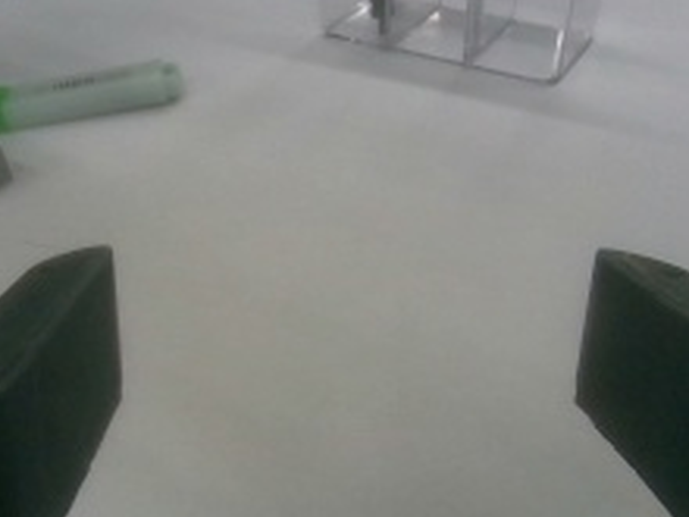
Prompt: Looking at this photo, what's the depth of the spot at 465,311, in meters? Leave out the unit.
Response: 0.215

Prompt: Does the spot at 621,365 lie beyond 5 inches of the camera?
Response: No.

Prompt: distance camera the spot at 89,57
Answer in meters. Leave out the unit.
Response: 0.357

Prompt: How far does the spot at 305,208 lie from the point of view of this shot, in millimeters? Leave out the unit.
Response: 255

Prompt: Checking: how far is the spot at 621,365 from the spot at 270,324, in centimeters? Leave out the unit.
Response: 13.4

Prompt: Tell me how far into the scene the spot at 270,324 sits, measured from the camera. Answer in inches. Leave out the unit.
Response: 8.4

